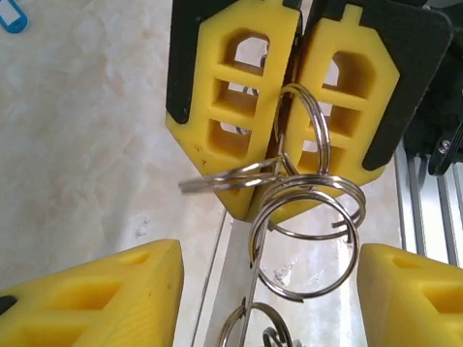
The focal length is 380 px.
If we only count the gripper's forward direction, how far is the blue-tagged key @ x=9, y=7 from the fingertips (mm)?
297 mm.
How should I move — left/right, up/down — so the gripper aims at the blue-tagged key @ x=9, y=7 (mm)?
249 mm to the left and 13 mm up.
